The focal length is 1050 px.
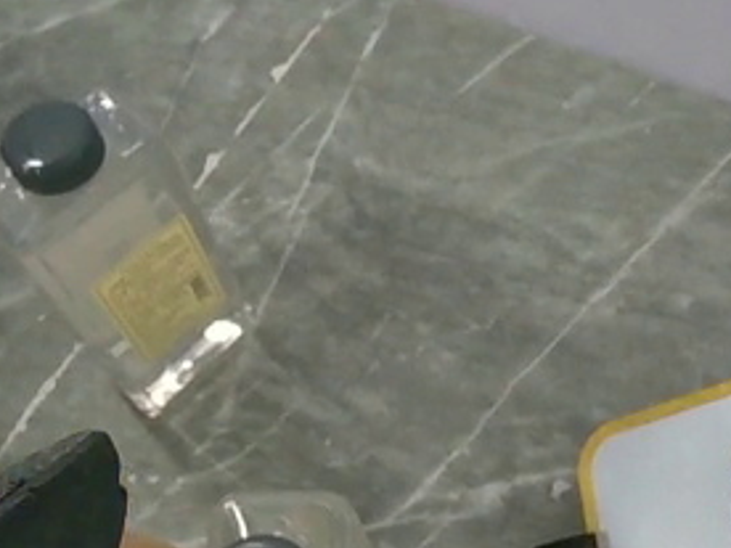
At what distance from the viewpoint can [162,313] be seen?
48.2cm

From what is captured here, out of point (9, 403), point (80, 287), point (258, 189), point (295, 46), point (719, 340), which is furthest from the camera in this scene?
point (295, 46)

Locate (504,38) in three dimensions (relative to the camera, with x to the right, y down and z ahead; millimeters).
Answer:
(85, -142, 632)

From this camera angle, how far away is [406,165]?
59.5cm

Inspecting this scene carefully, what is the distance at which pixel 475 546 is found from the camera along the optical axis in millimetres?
478

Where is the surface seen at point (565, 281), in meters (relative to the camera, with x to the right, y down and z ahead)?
(0.106, 0.004, 0.542)

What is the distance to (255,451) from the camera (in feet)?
1.70

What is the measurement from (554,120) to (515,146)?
0.097 ft

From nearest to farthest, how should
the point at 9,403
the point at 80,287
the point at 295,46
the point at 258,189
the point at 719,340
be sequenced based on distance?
the point at 80,287 < the point at 719,340 < the point at 9,403 < the point at 258,189 < the point at 295,46

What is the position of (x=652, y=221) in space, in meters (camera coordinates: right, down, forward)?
(0.156, -0.029, 0.554)

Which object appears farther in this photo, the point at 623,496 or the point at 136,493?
the point at 136,493

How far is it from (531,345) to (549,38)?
0.21 metres

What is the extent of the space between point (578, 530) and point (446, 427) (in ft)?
0.27

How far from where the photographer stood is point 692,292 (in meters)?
0.53

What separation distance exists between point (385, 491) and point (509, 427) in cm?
6.8

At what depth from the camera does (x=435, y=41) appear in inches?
25.12

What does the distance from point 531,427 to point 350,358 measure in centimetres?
9.9

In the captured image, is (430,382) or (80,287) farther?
(430,382)

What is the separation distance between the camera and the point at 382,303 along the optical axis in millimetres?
551

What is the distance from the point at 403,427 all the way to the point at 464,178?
152 mm

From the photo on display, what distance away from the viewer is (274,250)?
578mm

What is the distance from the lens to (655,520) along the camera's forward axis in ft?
1.40

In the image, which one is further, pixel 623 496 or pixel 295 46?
pixel 295 46
